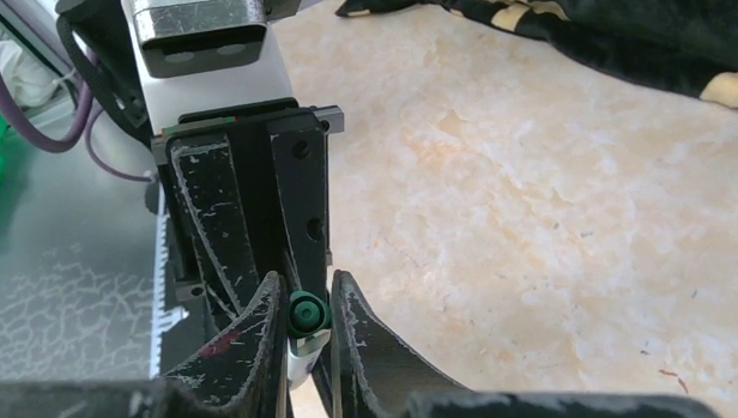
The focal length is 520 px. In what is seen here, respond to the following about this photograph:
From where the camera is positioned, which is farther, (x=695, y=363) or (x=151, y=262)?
(x=151, y=262)

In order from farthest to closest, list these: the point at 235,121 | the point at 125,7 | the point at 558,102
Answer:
the point at 558,102 > the point at 235,121 > the point at 125,7

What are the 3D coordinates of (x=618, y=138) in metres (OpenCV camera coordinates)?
(0.236, -0.067, 0.510)

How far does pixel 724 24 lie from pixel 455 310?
32.5 cm

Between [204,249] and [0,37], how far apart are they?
889 mm

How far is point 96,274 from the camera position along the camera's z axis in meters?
0.619

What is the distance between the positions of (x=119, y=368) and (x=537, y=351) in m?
0.423

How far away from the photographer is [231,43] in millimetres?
174

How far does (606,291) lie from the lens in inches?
17.30

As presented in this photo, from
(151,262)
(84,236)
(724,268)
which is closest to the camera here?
(724,268)

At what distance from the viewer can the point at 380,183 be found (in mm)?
569

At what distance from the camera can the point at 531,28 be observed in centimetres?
59.9

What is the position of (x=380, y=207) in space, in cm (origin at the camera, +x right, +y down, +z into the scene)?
(1.1, -0.1, 55.2)

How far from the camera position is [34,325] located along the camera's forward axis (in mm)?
607

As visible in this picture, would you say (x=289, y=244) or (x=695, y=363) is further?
(x=695, y=363)

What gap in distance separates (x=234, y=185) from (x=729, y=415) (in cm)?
37.9

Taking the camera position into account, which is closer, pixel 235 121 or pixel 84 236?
pixel 235 121

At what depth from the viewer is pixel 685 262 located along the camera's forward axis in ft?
1.422

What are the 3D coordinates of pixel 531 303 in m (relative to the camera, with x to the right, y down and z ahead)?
(0.137, 0.081, 0.452)

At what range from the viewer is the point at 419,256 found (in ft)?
1.664

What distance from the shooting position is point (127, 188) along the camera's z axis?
687 mm

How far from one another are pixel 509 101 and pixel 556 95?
0.153 feet

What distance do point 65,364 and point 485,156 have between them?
52.0cm
